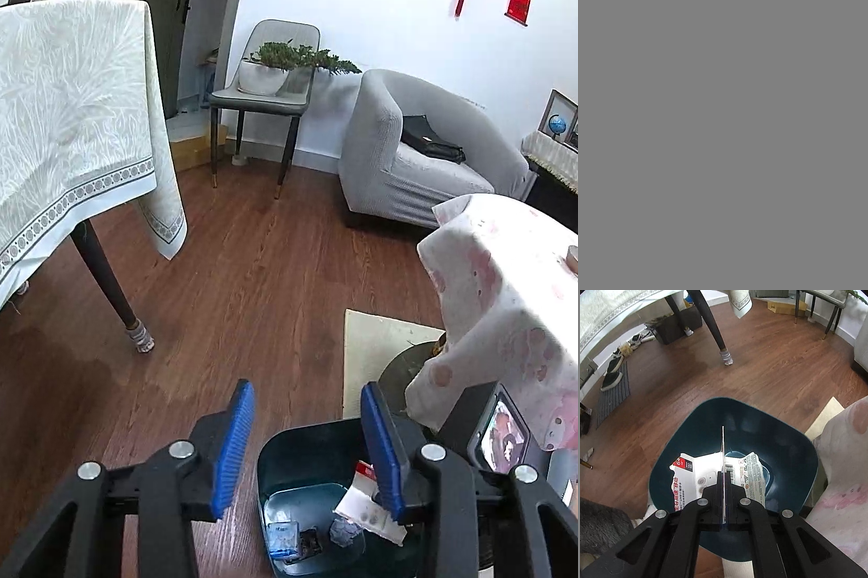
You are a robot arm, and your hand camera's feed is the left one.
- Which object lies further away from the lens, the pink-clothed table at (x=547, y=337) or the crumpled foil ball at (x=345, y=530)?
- the crumpled foil ball
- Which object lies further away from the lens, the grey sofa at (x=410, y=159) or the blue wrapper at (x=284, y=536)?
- the grey sofa
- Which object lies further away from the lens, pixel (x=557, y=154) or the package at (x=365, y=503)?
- pixel (x=557, y=154)
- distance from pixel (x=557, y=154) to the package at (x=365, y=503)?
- 178.2 centimetres
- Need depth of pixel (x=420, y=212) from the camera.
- 117.2 centimetres
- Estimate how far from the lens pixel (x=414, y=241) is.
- 131.4 centimetres
